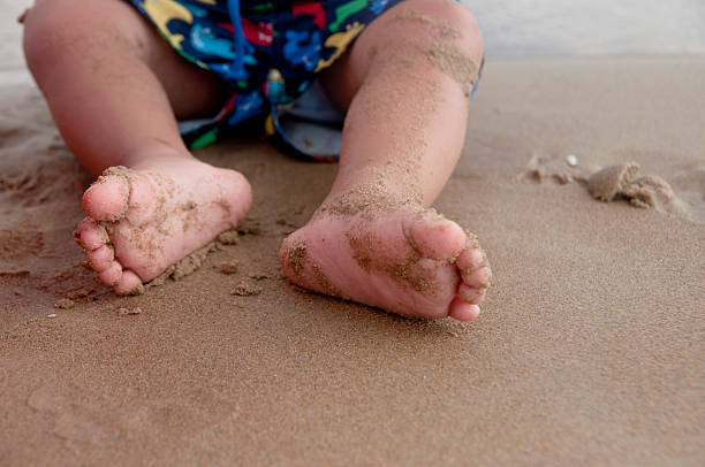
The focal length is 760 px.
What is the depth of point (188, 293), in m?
0.475
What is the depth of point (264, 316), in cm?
45.0
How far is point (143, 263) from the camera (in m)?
0.468
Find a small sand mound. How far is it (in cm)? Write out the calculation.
Position in the image: (634, 189)
Edges: (588, 177), (682, 204)
Apparent size = sqrt((682 - 588)**2 + (204 - 177)**2) = 98 px
Actual size ~ 7.5 cm
Depth = focal length * actual size / apparent size = 760 * 7.5 / 98 = 58.2 cm
